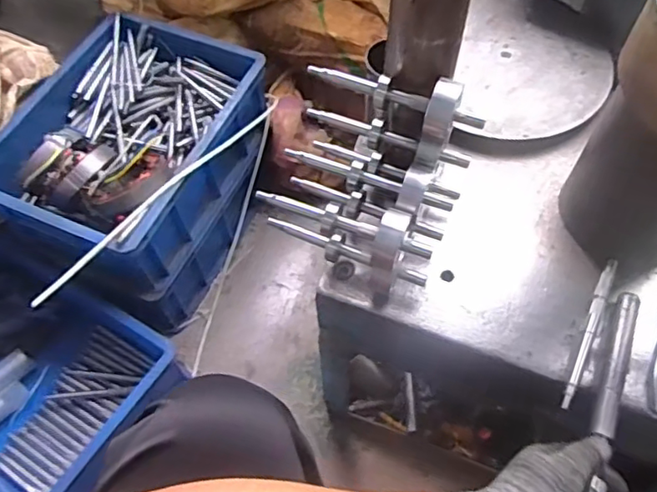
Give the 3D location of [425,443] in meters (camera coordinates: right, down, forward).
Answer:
(0.151, 0.307, 0.892)

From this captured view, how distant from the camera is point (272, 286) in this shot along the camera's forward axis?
1080 mm

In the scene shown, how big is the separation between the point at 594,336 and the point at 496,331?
0.09 meters

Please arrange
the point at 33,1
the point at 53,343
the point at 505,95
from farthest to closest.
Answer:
the point at 33,1
the point at 53,343
the point at 505,95

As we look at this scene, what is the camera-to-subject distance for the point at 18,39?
101.2cm

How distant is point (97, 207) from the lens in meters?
0.86

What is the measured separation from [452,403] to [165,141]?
63.2cm

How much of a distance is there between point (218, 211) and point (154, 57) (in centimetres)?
28.9

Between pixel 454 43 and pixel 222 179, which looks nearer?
pixel 454 43

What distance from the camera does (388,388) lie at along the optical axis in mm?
941

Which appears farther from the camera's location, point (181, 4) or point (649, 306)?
point (181, 4)

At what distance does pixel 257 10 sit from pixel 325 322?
2.330 ft

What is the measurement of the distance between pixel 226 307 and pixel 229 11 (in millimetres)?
546

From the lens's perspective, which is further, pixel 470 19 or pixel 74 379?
pixel 74 379

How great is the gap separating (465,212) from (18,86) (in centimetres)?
74.2

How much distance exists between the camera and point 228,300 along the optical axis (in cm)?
106.6

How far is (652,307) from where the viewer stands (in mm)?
558

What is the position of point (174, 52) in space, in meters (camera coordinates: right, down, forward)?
(-0.266, -0.336, 1.019)

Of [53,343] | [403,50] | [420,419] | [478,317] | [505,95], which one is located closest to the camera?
[403,50]

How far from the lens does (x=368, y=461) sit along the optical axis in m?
0.91

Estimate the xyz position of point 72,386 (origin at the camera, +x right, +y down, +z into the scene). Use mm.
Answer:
(-411, 226, 955)

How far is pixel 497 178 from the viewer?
0.63 metres

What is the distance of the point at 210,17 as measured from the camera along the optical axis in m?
1.09
